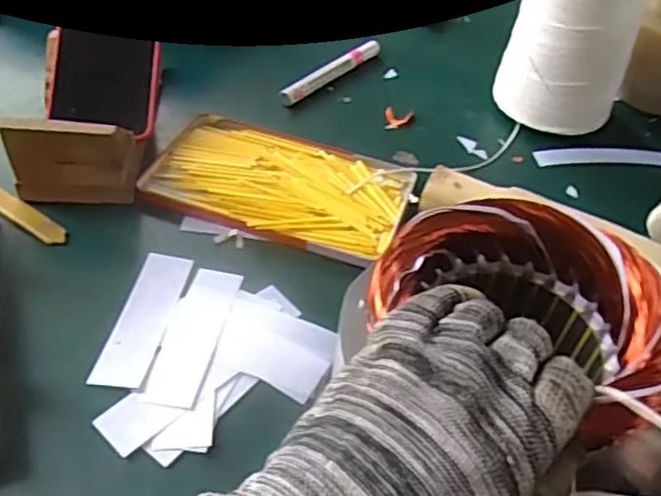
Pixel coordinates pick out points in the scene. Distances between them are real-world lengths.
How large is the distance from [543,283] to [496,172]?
0.878 ft

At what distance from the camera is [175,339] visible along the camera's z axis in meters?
0.411

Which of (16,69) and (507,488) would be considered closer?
(507,488)

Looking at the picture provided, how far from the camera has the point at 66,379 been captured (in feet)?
1.275

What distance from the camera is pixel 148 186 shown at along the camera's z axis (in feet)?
1.674

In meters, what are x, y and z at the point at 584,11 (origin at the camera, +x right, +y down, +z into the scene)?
(0.207, -0.193, 0.526)

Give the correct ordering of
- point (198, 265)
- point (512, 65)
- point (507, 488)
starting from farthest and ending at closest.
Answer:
1. point (512, 65)
2. point (198, 265)
3. point (507, 488)

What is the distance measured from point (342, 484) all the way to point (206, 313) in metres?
0.256

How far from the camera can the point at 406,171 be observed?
542 millimetres

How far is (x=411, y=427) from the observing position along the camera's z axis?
0.197 meters

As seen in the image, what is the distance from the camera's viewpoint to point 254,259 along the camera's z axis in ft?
1.531

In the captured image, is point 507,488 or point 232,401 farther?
point 232,401

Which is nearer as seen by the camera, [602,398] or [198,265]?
[602,398]

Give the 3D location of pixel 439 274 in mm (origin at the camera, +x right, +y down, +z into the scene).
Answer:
(52, 13, 310)

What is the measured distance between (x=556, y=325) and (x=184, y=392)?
213 mm

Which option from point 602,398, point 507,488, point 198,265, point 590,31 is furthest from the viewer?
point 590,31

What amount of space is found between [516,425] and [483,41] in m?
0.624

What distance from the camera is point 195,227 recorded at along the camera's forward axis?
1.584ft

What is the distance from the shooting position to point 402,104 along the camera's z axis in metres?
0.624

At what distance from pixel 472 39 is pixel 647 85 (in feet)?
0.665

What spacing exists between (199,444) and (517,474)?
219mm

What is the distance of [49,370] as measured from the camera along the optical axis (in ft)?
1.289

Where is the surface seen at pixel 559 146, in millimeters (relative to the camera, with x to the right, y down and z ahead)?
(212, -94, 598)
